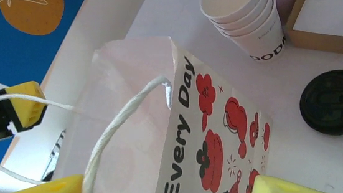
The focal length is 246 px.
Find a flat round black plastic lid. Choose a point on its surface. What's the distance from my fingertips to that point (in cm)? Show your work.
Where the fingertips would meet: pixel (171, 187), depth ≈ 9.4 cm
Flat round black plastic lid: pixel (333, 101), depth ≈ 31.3 cm
Forward = object depth − fingertip depth = 31.3 − 9.4 = 21.9 cm
Right of the fingertips ≈ 21.2 cm
Down from the fingertips ≈ -3.1 cm
Straight-line distance = √(forward² + right² + down²) = √(21.9² + 21.2² + (-3.1)²) = 30.6 cm
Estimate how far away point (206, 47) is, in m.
0.524
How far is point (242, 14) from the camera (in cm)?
30.6
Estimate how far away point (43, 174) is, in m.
0.770
